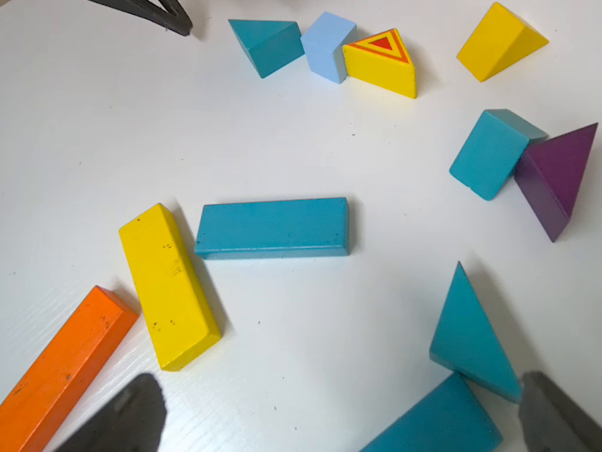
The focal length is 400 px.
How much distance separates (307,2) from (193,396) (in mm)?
285

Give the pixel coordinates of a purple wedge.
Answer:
[555,175]

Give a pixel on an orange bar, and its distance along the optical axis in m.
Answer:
(53,383), 0.238 m

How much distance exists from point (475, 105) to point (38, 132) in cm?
34.0

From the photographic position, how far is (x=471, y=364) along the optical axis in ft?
0.56

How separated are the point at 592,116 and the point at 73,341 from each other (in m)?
0.33

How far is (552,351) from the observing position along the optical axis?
18.6 cm

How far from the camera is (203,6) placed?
353 mm

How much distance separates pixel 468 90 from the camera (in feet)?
0.82

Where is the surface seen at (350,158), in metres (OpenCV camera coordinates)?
(0.034, -0.042, 0.253)

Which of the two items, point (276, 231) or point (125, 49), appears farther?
point (125, 49)

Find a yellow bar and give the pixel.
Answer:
[169, 285]

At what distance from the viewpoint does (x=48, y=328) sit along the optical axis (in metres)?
0.26

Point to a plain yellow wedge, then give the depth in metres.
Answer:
(500, 40), 0.236 metres

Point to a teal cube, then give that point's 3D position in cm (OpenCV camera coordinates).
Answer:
(491, 154), at (10.8, -3.8, 21.1)

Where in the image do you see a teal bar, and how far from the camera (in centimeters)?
[273,226], 23.4 centimeters

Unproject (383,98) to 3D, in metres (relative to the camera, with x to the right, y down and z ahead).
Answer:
(0.058, -0.084, 0.265)

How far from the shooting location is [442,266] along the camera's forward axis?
21.4cm

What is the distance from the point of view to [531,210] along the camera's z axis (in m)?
0.21

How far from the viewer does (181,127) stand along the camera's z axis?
300 mm

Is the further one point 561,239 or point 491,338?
point 561,239

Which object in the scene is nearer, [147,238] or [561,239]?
[561,239]

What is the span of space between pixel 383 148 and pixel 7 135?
31.1 cm
